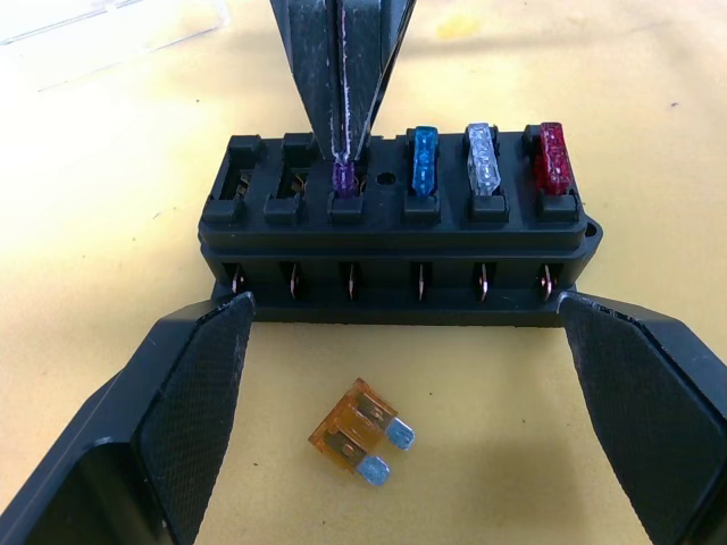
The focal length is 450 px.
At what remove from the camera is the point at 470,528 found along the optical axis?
3.65 inches

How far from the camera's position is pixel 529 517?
3.64 inches

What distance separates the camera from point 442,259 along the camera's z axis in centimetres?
10.4

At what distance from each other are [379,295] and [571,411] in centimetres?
5.3

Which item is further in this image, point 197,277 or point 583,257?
point 197,277

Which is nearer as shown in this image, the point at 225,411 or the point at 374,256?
the point at 225,411

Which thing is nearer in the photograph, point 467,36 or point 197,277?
point 197,277

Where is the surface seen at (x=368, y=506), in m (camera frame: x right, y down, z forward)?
(0.001, 0.051, 0.097)

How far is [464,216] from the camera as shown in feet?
0.33

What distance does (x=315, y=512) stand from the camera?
97 millimetres

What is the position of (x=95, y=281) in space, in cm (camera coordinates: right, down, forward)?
(-8.2, 0.3, 13.6)

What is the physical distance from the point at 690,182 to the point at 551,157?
69 millimetres

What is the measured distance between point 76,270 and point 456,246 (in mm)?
117

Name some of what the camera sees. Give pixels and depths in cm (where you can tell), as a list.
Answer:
- orange fuse (360, 432): 10.3 cm
- black fuse box (398, 244): 10.3 cm
- purple fuse (342, 175): 10.2 cm
- clear cover (115, 33)

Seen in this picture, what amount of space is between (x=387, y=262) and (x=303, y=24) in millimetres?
54

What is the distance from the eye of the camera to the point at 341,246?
4.14 inches

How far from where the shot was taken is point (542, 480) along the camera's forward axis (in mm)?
96

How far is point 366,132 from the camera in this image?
103 millimetres
